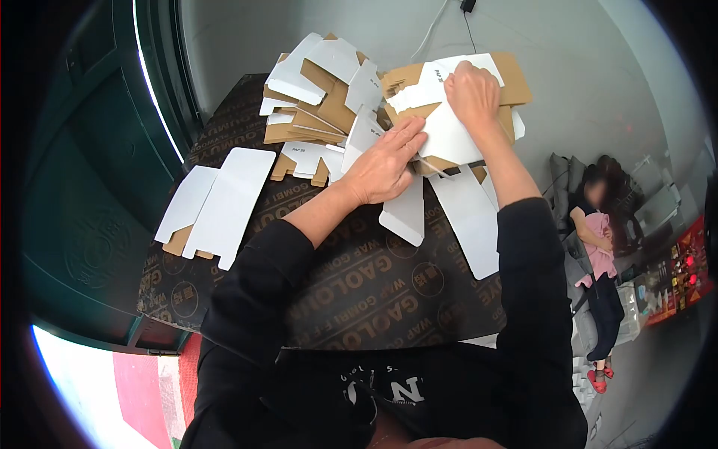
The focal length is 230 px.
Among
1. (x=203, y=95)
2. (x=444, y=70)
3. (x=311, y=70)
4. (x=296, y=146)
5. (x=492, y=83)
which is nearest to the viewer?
(x=492, y=83)

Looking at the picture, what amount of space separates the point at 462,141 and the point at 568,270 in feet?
4.11

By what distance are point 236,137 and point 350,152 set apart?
31.2 centimetres

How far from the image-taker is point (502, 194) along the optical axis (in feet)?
0.90

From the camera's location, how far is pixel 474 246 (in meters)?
0.43

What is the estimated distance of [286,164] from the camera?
0.42 meters

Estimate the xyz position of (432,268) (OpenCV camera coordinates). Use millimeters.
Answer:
(110, 73, 404)

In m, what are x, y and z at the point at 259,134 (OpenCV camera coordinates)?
(-0.264, -0.220, 0.464)

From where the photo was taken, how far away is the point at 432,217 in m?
0.45

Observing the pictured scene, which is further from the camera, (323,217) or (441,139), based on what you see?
(441,139)

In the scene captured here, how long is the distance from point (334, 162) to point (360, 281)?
0.781ft

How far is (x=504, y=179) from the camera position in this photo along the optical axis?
0.27m

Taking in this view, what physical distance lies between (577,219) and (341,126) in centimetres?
143.1

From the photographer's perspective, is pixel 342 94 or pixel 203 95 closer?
pixel 342 94

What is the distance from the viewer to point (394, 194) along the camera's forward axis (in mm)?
319

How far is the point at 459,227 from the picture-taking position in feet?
1.48

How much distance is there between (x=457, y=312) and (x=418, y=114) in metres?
0.35

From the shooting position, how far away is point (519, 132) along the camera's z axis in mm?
375

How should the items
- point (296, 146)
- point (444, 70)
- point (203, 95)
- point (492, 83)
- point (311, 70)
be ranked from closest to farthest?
point (492, 83)
point (444, 70)
point (311, 70)
point (296, 146)
point (203, 95)

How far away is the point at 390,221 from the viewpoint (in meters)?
0.37

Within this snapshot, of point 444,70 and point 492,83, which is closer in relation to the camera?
point 492,83

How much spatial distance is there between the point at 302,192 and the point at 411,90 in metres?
0.27

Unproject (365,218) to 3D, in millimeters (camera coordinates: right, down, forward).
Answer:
(-11, -16, 419)
